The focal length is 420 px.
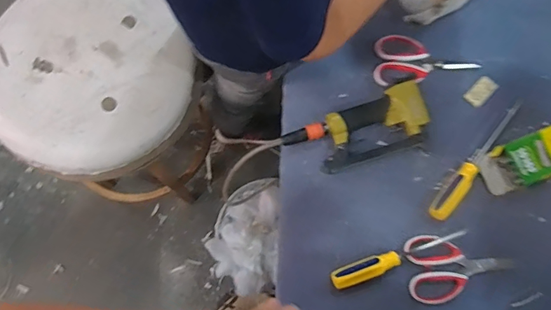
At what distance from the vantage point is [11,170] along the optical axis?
1.582 m

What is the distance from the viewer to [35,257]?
59.30 inches

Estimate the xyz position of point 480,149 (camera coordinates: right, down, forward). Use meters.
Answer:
(0.376, -0.009, 0.791)

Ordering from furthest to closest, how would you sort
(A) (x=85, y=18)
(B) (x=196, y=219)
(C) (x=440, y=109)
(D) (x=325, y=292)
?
(B) (x=196, y=219) > (A) (x=85, y=18) > (C) (x=440, y=109) > (D) (x=325, y=292)

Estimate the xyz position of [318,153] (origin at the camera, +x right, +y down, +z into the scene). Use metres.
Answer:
(0.078, -0.003, 0.768)

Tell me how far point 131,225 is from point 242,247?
0.589m

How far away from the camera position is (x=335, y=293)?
0.712m

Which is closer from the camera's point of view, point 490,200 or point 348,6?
point 348,6

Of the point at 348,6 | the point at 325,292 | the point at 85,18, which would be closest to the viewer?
the point at 348,6

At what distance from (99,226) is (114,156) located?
794 mm

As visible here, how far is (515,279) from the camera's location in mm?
724

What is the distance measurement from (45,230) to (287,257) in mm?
1176

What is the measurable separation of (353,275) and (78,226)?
1.191 m

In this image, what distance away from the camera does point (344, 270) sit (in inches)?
27.75

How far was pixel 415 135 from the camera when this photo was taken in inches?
30.25

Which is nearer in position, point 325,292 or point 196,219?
point 325,292

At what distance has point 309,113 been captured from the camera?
810 mm

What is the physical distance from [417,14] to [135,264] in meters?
1.230

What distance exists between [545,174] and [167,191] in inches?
37.28

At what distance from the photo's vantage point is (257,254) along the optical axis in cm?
112.8

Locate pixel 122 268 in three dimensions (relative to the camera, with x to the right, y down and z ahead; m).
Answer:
(-0.550, 0.406, 1.508)

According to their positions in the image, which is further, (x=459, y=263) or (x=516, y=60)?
(x=516, y=60)

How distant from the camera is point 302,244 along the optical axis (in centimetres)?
74.2
